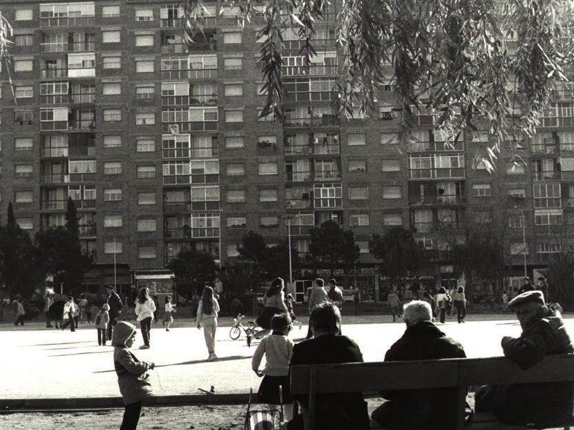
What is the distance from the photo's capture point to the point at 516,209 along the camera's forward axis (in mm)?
75653

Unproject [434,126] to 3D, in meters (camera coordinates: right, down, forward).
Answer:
(1.33, -0.80, 7.99)

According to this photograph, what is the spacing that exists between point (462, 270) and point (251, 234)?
16.6 meters

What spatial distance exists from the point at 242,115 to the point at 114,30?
1343cm

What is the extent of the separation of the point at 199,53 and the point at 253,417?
70.9 m

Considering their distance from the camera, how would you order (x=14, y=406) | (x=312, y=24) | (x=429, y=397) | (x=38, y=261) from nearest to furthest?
1. (x=429, y=397)
2. (x=312, y=24)
3. (x=14, y=406)
4. (x=38, y=261)

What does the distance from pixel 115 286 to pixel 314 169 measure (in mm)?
19814

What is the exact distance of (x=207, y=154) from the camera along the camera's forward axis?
247ft

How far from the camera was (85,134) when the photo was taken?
7549 centimetres

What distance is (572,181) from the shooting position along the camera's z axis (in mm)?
77000

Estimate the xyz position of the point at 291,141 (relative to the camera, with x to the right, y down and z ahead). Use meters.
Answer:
(0.41, -6.41, 76.82)

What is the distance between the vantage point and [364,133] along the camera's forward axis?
76.4 m

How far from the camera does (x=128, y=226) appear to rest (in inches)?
2947

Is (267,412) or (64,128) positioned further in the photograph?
(64,128)

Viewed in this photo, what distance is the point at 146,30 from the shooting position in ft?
248

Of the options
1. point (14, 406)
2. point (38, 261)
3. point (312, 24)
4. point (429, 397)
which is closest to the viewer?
point (429, 397)

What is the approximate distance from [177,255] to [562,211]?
109 feet

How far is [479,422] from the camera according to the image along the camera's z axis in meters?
5.84

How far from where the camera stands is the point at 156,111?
7515cm

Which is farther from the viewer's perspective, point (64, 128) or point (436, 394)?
point (64, 128)

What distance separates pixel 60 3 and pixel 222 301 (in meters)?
31.6

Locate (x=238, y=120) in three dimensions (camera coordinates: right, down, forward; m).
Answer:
(-4.15, -8.13, 75.12)

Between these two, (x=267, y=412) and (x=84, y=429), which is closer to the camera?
(x=267, y=412)
